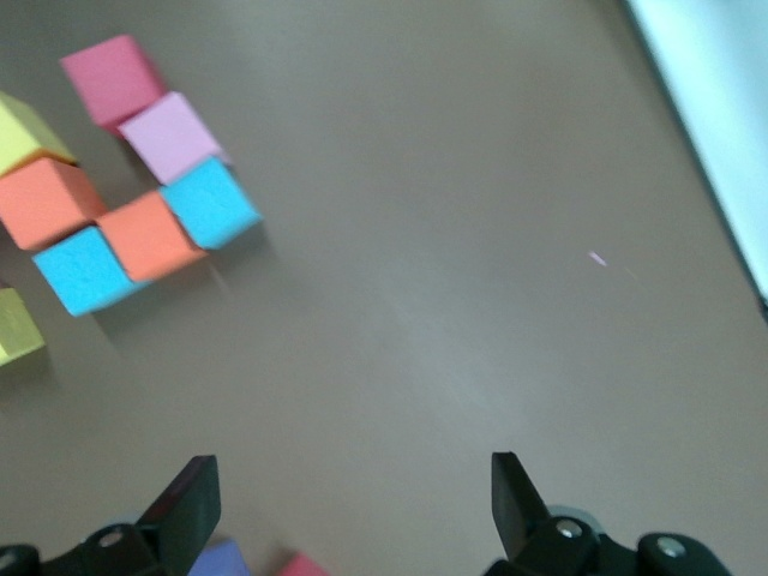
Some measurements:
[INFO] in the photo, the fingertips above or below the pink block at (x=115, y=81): Below
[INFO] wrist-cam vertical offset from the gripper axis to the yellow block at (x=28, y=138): 16 cm up
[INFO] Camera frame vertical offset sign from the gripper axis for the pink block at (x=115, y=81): Up
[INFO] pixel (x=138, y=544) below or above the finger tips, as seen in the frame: Below
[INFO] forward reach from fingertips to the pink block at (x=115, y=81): 26 cm
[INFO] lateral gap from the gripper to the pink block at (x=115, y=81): 22 cm to the left
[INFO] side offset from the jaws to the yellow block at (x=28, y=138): 29 cm to the left
